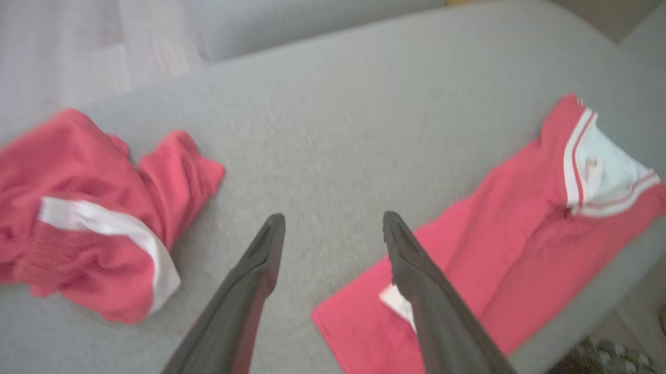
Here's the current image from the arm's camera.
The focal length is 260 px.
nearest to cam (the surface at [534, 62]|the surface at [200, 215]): surface at [200, 215]
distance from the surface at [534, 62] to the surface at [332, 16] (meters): 0.389
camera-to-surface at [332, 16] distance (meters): 0.529
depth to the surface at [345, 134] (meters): 0.288
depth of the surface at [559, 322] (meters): 0.241
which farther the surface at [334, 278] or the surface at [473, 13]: surface at [473, 13]
